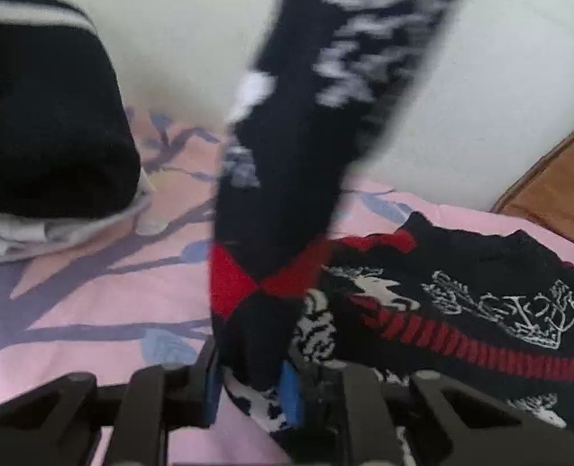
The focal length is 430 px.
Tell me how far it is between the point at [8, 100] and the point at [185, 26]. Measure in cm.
It comes to 21.7 cm.

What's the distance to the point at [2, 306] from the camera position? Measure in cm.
18.3 cm from the camera.

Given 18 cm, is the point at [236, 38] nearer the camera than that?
no

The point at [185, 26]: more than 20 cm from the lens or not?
yes

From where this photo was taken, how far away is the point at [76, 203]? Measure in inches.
Its depth is about 8.7 in.

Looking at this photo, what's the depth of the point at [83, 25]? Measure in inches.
Roughly 10.3 in.

